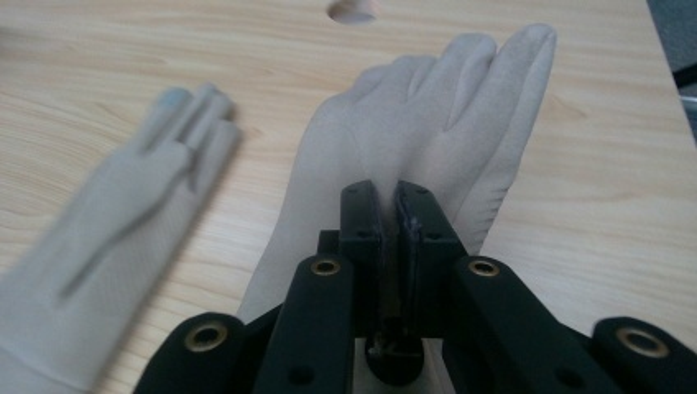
Give me the depth of the spot at (350, 276). Use inches. A rough figure will do. Return JSON.
Answer:
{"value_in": 3}
Compute the depth of the spot at (536, 222) in camera coordinates. Use inches. A rough figure will do. Return JSON.
Answer:
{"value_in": 8}
Can you tell how far the spot at (323, 43) is from the camera? Use inches. A rough figure will do. Return JSON.
Answer:
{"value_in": 12}
If I'm looking through this camera, how far away is the spot at (114, 284)? Use inches. A rough figure will do. Return JSON.
Answer:
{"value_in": 7}
does the spot at (155, 256) exceed 10 inches in distance from the camera
Return JSON.
Answer:
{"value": false}
Find the real distance, not the image one, between the spot at (114, 284) and the spot at (155, 256). Use inches. A rough figure will do. Return JSON.
Answer:
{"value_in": 1}
What's the 3D distance the spot at (536, 222) to the spot at (323, 43)? Use inches. A rough figure will do. Return JSON.
Answer:
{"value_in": 9}
